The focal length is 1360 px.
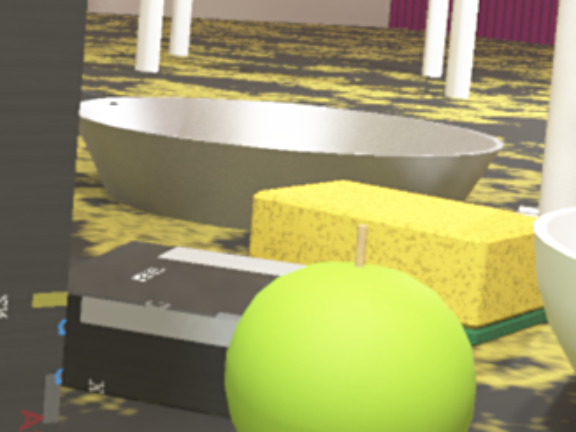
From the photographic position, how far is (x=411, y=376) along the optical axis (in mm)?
315

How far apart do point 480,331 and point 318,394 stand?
196mm

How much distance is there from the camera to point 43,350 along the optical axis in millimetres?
297

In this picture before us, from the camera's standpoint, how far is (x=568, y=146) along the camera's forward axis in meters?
0.60

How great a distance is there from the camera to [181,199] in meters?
0.68

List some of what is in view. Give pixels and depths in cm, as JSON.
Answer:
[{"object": "sponge", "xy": [413, 243], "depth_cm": 50.6}, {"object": "pan", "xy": [243, 171], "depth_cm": 65.6}]

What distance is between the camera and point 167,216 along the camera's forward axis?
0.69 meters

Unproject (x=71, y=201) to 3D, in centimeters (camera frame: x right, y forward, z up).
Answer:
(-4.7, 29.4, 0.3)

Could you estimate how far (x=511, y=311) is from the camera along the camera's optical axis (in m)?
0.52

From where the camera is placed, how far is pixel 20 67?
0.920ft

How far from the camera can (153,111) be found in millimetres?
840

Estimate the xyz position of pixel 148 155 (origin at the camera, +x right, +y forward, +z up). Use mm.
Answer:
(-69, 674, 30)
